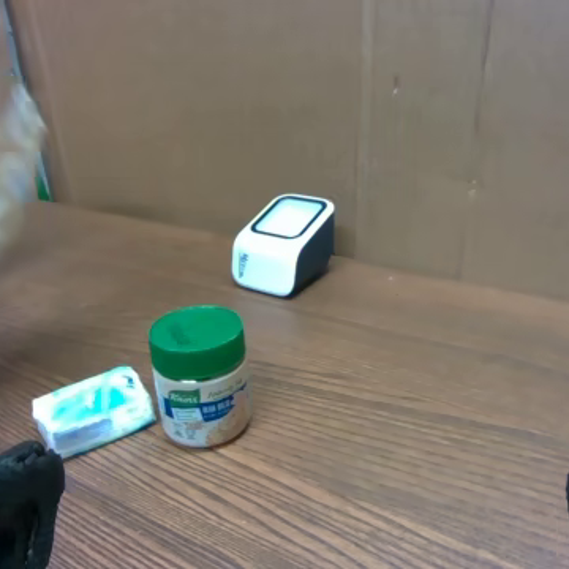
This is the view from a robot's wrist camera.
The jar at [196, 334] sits 10.8 inches from the gripper's fingertips.
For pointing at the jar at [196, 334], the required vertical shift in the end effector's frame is down.
